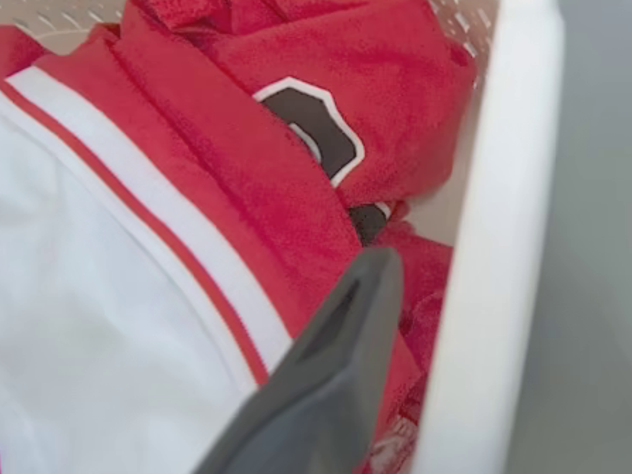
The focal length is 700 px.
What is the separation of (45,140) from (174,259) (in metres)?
0.059

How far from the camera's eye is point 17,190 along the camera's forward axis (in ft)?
0.765

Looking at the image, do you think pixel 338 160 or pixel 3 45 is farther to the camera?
pixel 3 45

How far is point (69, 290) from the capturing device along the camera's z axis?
21.5 centimetres

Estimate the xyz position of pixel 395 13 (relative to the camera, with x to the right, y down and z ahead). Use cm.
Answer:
(2.2, -6.4, 19.7)

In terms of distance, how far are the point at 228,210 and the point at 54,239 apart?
0.050 meters

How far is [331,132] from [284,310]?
0.182 ft

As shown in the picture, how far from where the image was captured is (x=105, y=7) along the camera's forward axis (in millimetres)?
270

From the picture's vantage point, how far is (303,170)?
21.7cm

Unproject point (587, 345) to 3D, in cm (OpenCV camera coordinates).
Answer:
(8.7, 3.6, 21.5)

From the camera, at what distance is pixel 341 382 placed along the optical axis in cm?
8.5

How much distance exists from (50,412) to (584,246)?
0.167m

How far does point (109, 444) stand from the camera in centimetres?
20.7

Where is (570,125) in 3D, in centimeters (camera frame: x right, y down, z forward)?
(8.7, -3.9, 22.8)

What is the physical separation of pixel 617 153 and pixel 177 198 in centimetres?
13.9

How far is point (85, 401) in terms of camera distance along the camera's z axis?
21.2 cm

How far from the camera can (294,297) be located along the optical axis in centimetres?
20.2

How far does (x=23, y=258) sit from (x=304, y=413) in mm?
167

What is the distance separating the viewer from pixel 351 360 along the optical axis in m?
0.087
